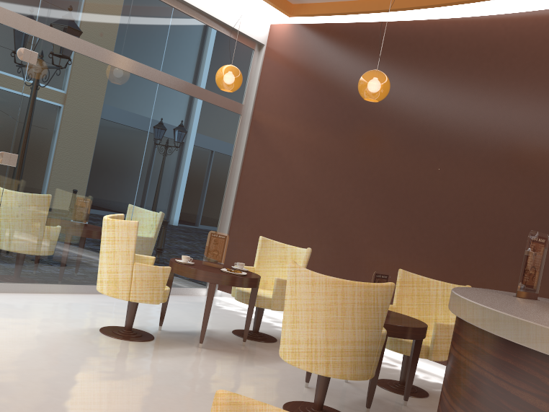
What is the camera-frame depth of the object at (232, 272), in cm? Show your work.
Edges: (220, 270), (247, 273)
Real span across the line of sight ≈ 24.7 cm
Apparent span = sqrt((247 - 220)^2 + (273 - 270)^2) = 27 px
Focal length ≈ 640 px
Distance = focal length * real span / apparent span = 640 * 24.7 / 27 = 585.5 cm
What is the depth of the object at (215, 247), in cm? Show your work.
Edges: (218, 232), (212, 262)
Real span across the line of sight ≈ 29.5 cm
Apparent span = sqrt((218 - 212)^2 + (262 - 232)^2) = 31 px
Distance = focal length * real span / apparent span = 640 * 29.5 / 31 = 609.0 cm
